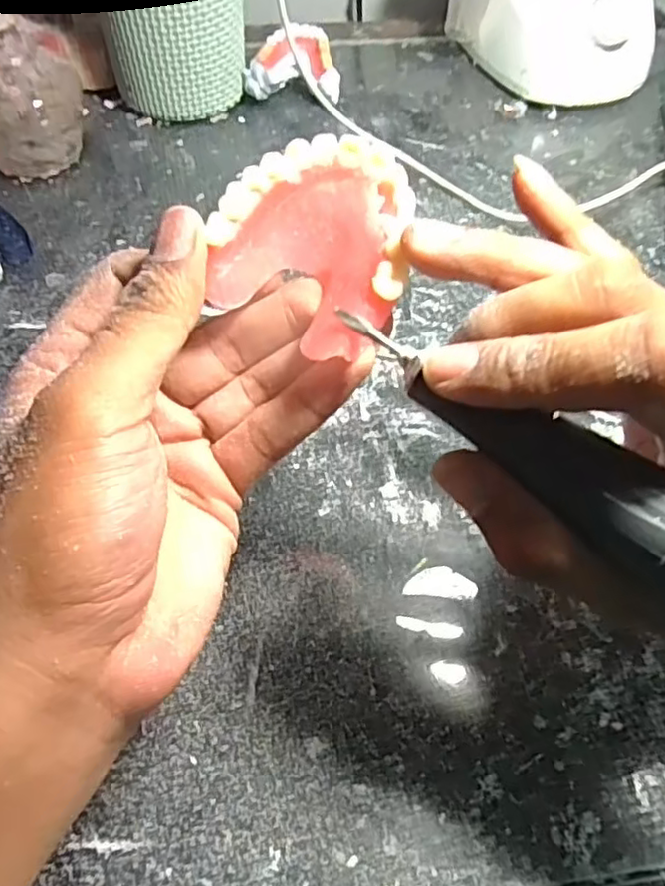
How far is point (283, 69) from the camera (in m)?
0.431
